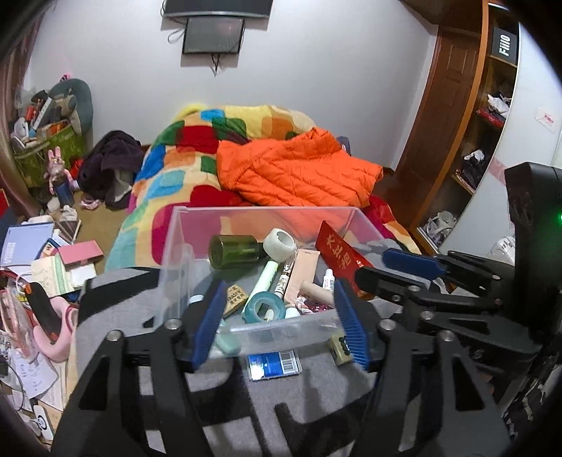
i need the depth for pixel (x=154, y=95)
Use cm.
Answer:
115.7
how much further is pixel (x=362, y=82) than pixel (x=324, y=272) from the cam
Use cm.
Answer:
123.8
What is the depth value of pixel (x=331, y=373)? Use cm.
Answer:
18.0
